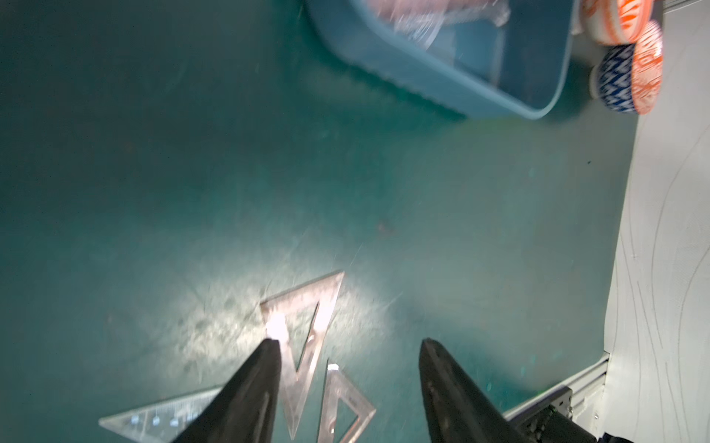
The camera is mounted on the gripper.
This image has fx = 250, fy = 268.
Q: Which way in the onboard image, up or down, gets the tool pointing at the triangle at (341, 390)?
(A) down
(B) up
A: A
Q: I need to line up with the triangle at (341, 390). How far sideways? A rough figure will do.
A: 1 cm left
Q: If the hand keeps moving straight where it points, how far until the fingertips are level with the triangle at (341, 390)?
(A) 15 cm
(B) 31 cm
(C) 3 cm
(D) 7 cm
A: D
